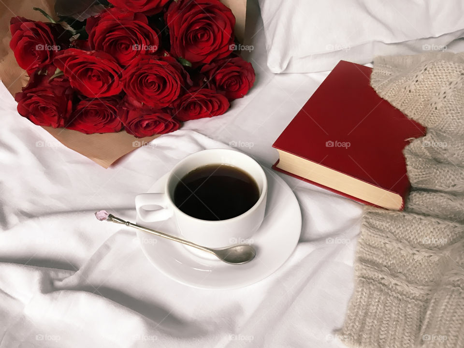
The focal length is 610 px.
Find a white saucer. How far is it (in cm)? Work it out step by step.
Pixel: (216, 269)
Edge pixels: (151, 262), (300, 226)
Size in the image = √((300 - 151)² + (262 - 226)²) = 153 px
Actual size ≈ 13.1 cm
Depth = focal length · actual size / size in the image = 610 · 13.1 / 153 = 52.2 cm
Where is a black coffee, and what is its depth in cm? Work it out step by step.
Pixel: (216, 192)
Edge pixels: (174, 195), (259, 190)
Size in the image = √((259 - 174)² + (195 - 190)²) = 85 px
Actual size ≈ 7.2 cm
Depth = focal length · actual size / size in the image = 610 · 7.2 / 85 = 51.7 cm
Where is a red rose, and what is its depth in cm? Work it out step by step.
Pixel: (121, 35)
Edge pixels: (85, 27), (159, 43)
Size in the image = √((159 - 85)² + (43 - 27)²) = 76 px
Actual size ≈ 7.3 cm
Depth = focal length · actual size / size in the image = 610 · 7.3 / 76 = 58.6 cm
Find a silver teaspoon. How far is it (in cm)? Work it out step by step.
Pixel: (221, 253)
Edge pixels: (95, 214), (253, 258)
Size in the image = √((253 - 95)² + (258 - 214)²) = 164 px
Actual size ≈ 13.8 cm
Depth = focal length · actual size / size in the image = 610 · 13.8 / 164 = 51.3 cm
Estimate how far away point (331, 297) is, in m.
0.515
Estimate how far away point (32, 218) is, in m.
0.578
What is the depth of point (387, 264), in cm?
51.8
